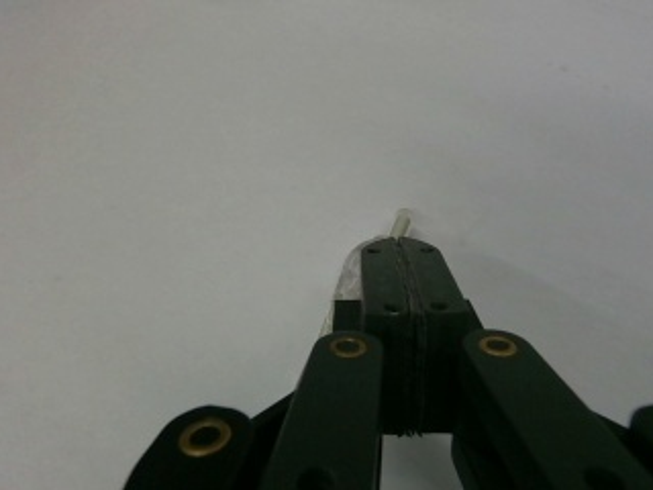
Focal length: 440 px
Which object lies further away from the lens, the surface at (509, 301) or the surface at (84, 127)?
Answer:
the surface at (84, 127)
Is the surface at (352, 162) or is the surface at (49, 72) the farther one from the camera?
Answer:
the surface at (49, 72)
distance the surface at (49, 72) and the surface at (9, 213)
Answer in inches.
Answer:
2.6 inches
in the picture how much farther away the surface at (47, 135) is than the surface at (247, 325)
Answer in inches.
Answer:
1.8 inches
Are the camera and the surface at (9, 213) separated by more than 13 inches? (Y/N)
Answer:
N
